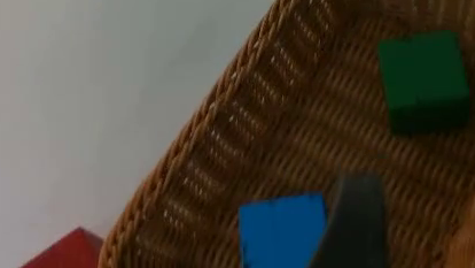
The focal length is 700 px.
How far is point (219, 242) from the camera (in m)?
0.444
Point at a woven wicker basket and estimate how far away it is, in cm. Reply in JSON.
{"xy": [293, 117], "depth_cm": 48.0}
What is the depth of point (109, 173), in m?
0.487
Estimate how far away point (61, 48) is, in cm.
54.2
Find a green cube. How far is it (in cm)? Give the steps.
Position in the image: (422, 69)
Edges: (416, 34), (433, 132)
Span in pixels = √((433 − 416)² + (132 − 34)²) = 99 px
Real span ≈ 6.5 cm
Distance = focal length × real span / span in pixels = 700 × 6.5 / 99 = 46.0 cm
